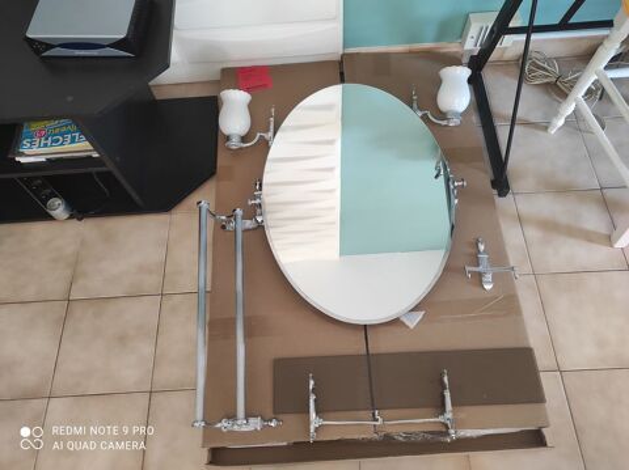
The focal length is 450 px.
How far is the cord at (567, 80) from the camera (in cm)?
189.0
